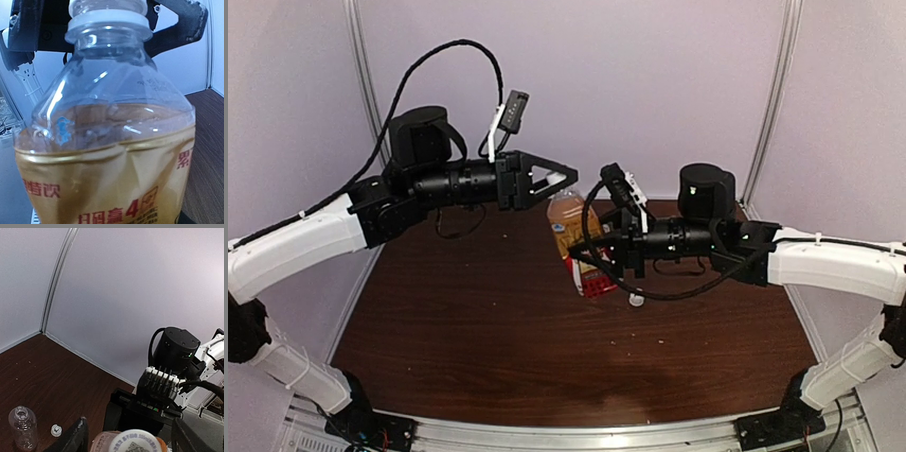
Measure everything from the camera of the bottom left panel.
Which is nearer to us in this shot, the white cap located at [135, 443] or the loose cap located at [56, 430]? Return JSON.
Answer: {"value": "white cap"}
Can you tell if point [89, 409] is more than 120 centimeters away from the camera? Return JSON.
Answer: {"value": false}
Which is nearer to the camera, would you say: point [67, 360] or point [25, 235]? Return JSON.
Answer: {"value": "point [25, 235]"}
